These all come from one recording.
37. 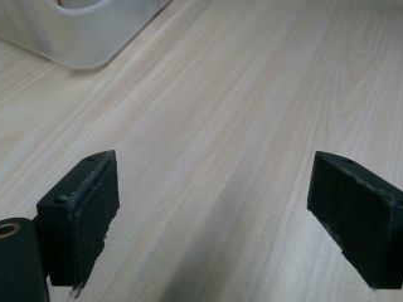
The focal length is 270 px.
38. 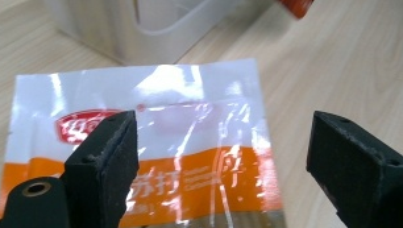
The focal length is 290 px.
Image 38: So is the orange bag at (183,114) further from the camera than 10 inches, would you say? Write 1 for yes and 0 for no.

0

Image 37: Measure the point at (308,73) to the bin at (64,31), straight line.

approximately 7.0 inches

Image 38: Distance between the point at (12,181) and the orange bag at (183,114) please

approximately 3.9 inches

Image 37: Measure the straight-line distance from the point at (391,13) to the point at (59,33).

approximately 12.6 inches

